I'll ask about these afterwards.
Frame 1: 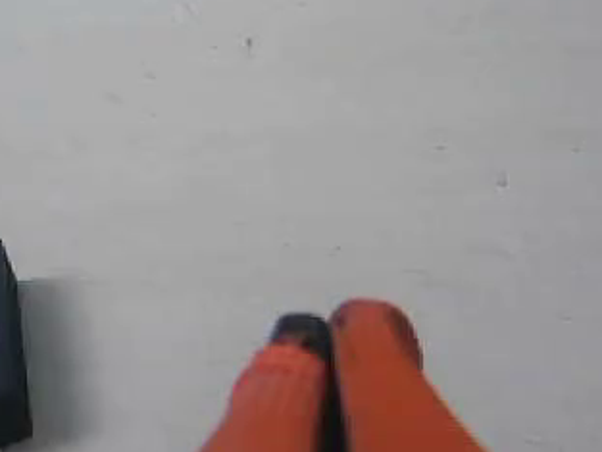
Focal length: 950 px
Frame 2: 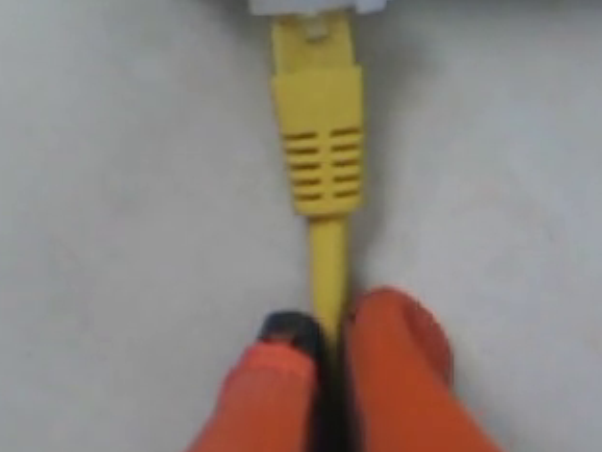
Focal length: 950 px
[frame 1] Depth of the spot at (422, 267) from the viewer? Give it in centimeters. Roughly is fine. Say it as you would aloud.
Thirty-seven centimetres.

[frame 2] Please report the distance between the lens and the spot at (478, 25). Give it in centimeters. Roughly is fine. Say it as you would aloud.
Thirteen centimetres.

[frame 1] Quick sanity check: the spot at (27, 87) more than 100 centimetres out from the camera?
No.

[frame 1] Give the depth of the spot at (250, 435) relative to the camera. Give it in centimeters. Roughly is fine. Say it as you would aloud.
Nine centimetres.

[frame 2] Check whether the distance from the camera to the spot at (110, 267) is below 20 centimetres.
Yes.

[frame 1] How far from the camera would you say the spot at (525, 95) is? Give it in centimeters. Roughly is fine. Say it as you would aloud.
Forty-five centimetres.

